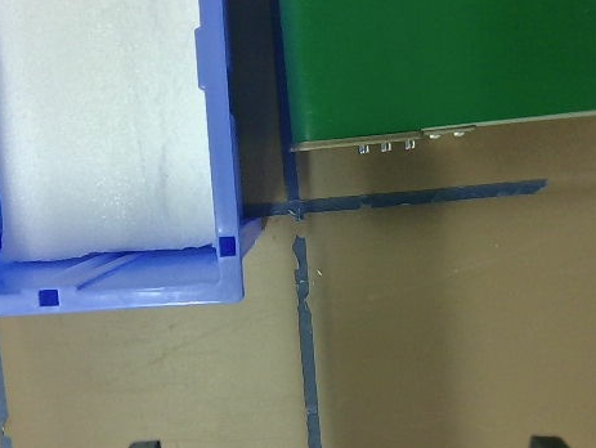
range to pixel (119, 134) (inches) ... 16
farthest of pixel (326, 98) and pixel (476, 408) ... pixel (476, 408)
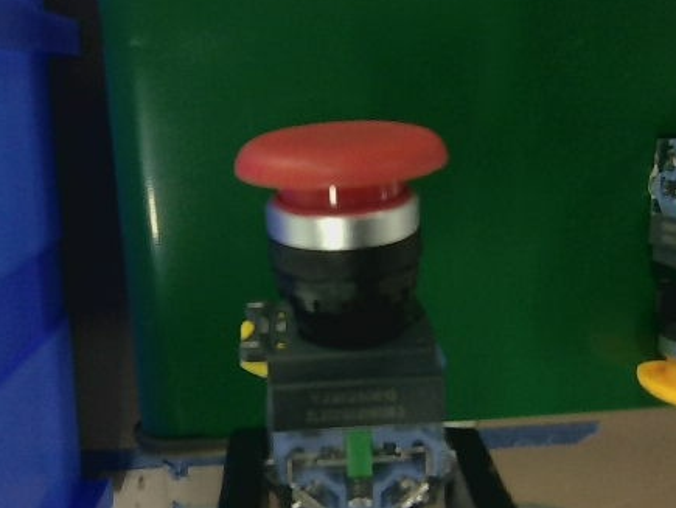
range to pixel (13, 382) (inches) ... 9
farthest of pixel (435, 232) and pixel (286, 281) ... pixel (435, 232)
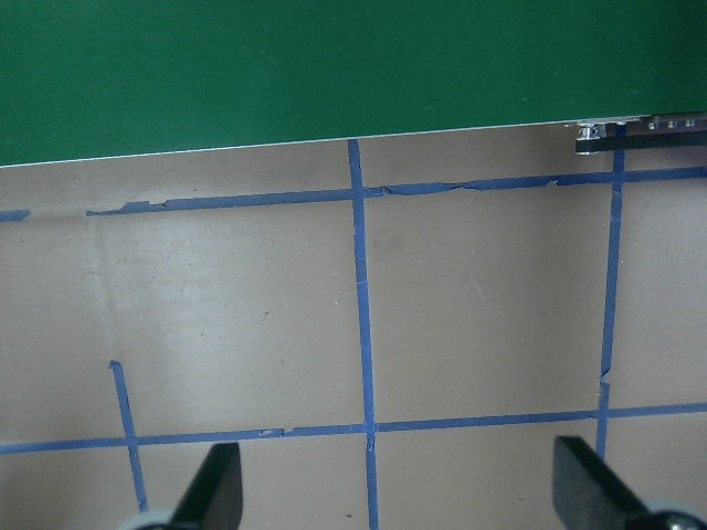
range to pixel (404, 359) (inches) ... 20
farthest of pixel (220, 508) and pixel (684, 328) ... pixel (684, 328)
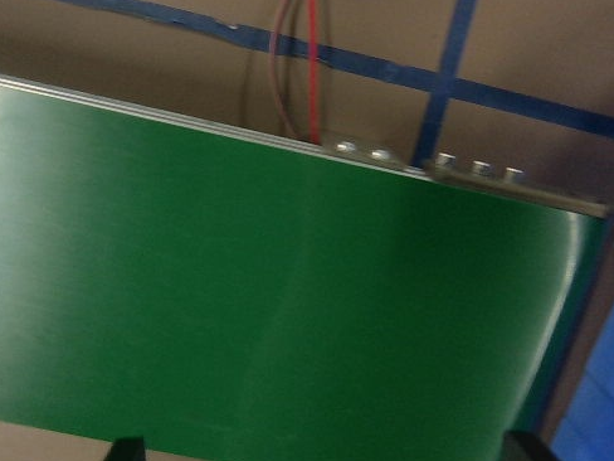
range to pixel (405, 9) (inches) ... 11
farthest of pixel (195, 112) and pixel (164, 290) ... pixel (195, 112)
